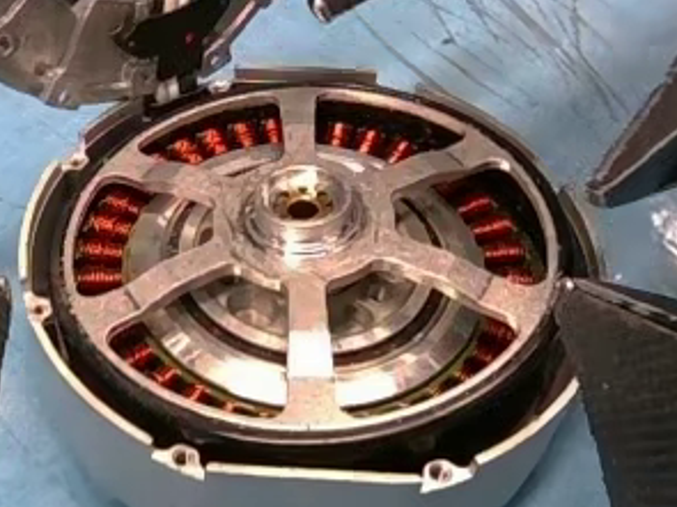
In this image, the depth of point 42,49 is roughly 13.9 cm.
A string stretched from point 563,88 to the motor housing at 315,471 would measure 15.1 cm.
Comparing how far point 430,10 and the motor housing at 315,471 are from the camera, the farther is point 430,10.
When point 563,88 and point 639,423 are compared by distance to the camera, the closer is point 639,423.
The estimated depth of point 476,113 from the camera is 16.5 cm.
Comparing how far point 294,379 and point 611,476 are from the camera, the nearer is point 611,476.
